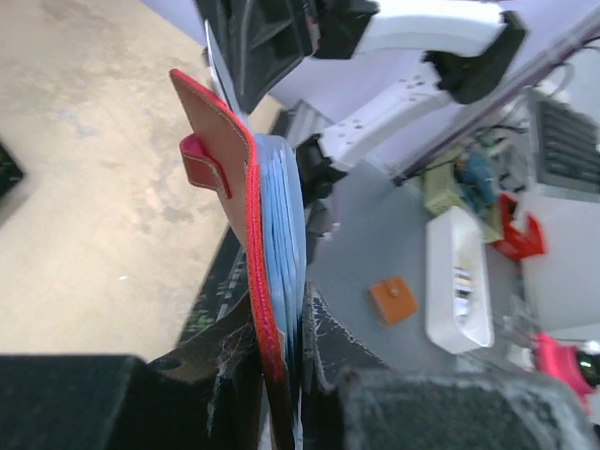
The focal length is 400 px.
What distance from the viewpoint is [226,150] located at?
0.14m

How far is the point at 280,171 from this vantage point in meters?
0.12

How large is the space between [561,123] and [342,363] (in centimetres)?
83.8

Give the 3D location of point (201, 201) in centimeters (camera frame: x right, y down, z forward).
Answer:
(-15.7, -3.8, 63.1)

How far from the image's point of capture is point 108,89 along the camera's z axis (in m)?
0.63

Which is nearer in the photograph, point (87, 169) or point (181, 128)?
point (87, 169)

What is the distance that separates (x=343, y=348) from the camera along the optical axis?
0.276ft

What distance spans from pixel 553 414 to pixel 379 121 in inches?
22.15

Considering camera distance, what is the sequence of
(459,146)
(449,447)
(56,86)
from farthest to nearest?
(459,146), (56,86), (449,447)

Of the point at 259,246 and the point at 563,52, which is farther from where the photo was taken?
the point at 563,52

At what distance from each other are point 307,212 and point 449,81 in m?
0.34

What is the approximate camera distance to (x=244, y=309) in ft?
0.37

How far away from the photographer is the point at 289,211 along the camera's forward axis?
4.58 inches

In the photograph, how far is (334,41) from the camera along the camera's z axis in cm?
34.5

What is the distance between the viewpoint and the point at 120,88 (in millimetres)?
643

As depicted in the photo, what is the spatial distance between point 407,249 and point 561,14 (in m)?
0.52

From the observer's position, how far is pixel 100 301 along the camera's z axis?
477mm

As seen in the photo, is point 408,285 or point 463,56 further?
point 408,285

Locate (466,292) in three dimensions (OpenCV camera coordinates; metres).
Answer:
(0.359, 0.145, 0.838)

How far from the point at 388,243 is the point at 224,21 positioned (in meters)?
0.70

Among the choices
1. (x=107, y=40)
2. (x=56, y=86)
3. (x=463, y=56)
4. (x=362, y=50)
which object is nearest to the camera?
(x=362, y=50)

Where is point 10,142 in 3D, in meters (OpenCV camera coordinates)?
(-0.368, -0.105, 0.504)

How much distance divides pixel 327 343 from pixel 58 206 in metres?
0.52
